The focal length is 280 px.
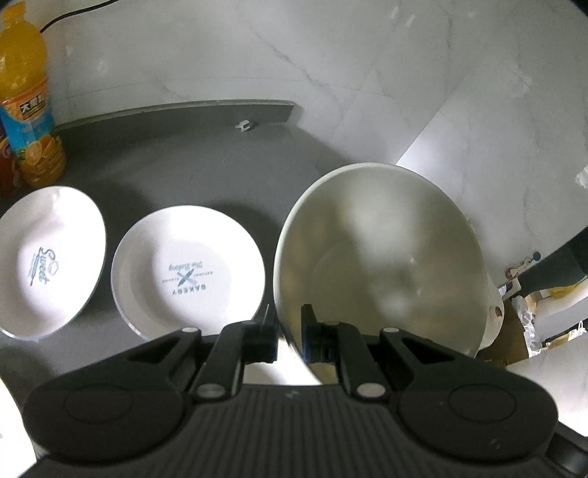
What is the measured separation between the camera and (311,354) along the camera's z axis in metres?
0.10

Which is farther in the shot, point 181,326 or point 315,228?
point 181,326

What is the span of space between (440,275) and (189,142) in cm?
41.0

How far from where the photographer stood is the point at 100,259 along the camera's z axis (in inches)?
9.40

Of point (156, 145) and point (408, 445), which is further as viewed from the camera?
point (156, 145)

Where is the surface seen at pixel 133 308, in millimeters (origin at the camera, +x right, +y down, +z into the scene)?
(-163, 66, 242)

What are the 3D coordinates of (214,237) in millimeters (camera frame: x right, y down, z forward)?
(-93, -8, 320)

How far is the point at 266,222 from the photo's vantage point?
0.38 meters

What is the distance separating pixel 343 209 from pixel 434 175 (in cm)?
81.8

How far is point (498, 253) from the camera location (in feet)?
2.20

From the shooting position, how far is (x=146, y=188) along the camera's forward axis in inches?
13.37

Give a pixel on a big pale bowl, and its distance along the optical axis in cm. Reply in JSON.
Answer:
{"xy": [379, 257], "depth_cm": 19.7}

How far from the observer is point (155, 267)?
0.29 metres

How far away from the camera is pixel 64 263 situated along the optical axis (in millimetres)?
244

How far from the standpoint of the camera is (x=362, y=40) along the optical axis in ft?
1.34

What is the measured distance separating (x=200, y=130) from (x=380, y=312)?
0.42 metres

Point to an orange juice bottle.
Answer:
(29, 103)

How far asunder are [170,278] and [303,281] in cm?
18.7

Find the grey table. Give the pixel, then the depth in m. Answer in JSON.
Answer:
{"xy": [184, 177], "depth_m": 0.372}

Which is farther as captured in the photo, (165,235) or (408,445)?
(165,235)
